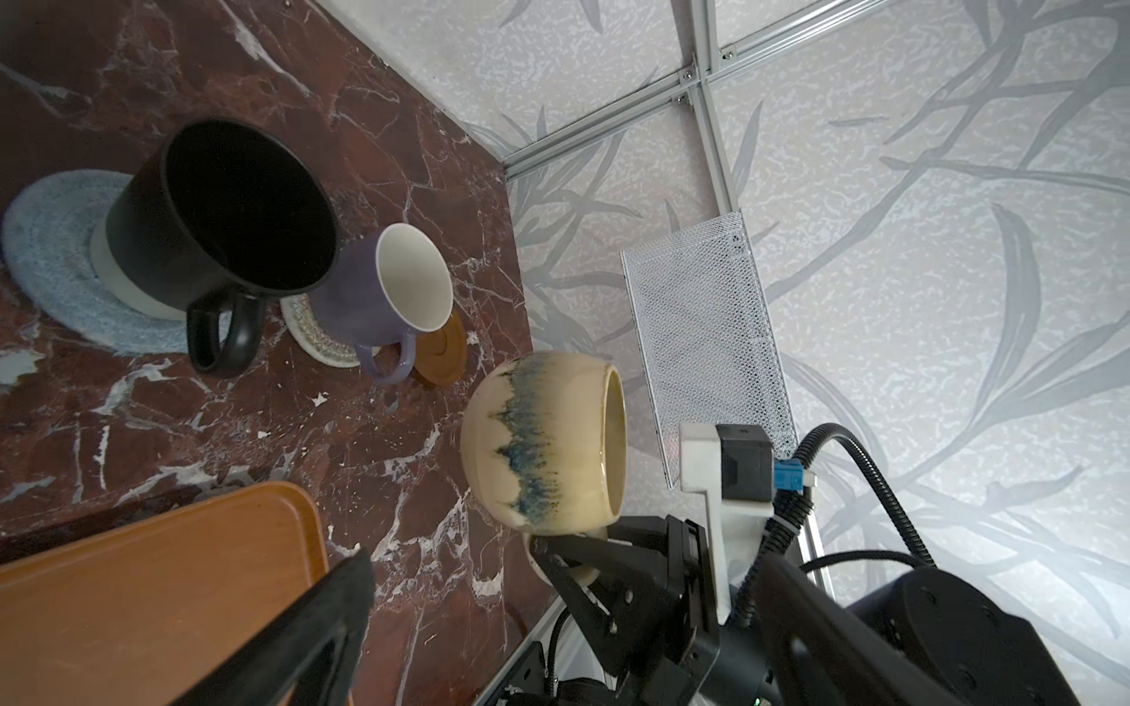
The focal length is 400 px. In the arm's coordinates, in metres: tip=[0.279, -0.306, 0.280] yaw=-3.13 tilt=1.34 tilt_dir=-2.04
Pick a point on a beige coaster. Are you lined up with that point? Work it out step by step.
Beige coaster: at (305, 333)
Where the gripper would land, going straight down: (58, 609)
Offset right in the image ≈ 0.054 m
Offset up in the image ≈ 0.183 m
Image right, in the arm's axes = (cos(yaw), sin(yaw)) = (cos(-3.13), sin(-3.13)) = (-1.000, -0.012)
Image up, in the arm's axes = (-sin(yaw), cos(yaw)) = (0.012, -1.000)
Move = offset right × image right + offset up × image up = 0.054 × (-1.000, -0.012) + 0.183 × (0.012, -1.000) = (-0.052, -0.184) m
Target = tip + move = (0.279, -0.306) + (-0.052, -0.184) = (0.227, -0.490) m
Distance to move = √((-0.052)² + (-0.184)²) = 0.191 m
Lined up (within 0.02 m)? 0.191 ≥ 0.02, so no
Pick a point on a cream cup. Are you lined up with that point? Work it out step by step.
Cream cup: at (538, 440)
Where the gripper would land, going straight down: (58, 609)
Offset right in the image ≈ 0.066 m
Offset up in the image ≈ 0.062 m
Image right, in the arm's axes = (cos(yaw), sin(yaw)) = (cos(-3.13), sin(-3.13)) = (-1.000, -0.012)
Image up, in the arm's axes = (-sin(yaw), cos(yaw)) = (0.012, -1.000)
Move = offset right × image right + offset up × image up = 0.066 × (-1.000, -0.012) + 0.062 × (0.012, -1.000) = (-0.065, -0.063) m
Target = tip + move = (0.279, -0.306) + (-0.065, -0.063) = (0.214, -0.369) m
Distance to move = √((-0.065)² + (-0.063)²) = 0.091 m
Lined up (within 0.02 m)? 0.091 ≥ 0.02, so no
